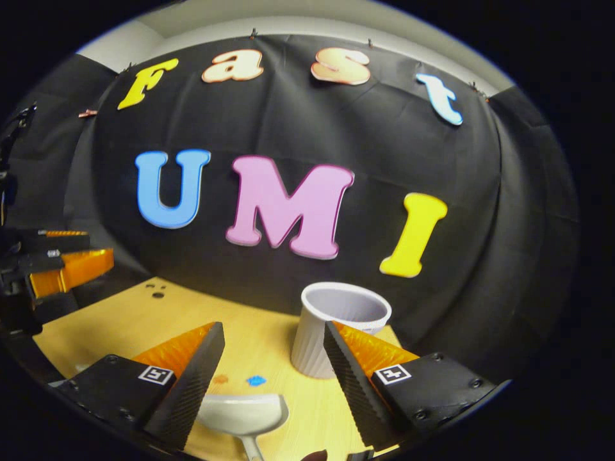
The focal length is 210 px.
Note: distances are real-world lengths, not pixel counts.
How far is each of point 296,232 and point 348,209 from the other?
0.436ft

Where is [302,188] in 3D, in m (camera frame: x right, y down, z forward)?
(-0.009, -0.104, 0.442)

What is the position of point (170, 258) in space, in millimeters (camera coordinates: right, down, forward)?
(-409, 97, 510)

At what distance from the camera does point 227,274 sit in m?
0.516

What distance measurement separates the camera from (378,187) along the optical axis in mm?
442

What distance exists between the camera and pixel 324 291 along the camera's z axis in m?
0.429

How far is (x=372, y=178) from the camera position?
437 millimetres

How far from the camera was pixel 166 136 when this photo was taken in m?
0.398

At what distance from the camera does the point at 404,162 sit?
426 millimetres

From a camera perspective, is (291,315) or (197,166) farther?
(291,315)

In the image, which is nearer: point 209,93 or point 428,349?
point 209,93

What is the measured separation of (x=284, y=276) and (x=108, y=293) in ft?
1.923

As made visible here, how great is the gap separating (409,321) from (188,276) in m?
0.704

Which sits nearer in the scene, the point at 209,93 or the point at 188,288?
the point at 209,93

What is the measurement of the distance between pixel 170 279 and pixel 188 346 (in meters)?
0.604

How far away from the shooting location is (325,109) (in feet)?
1.295

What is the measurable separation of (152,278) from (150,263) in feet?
0.254

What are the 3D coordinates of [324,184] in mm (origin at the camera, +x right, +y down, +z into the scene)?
(39, -115, 439)

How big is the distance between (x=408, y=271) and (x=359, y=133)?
40.1 centimetres

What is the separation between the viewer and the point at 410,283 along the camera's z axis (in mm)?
496

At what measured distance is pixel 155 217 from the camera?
18.39 inches
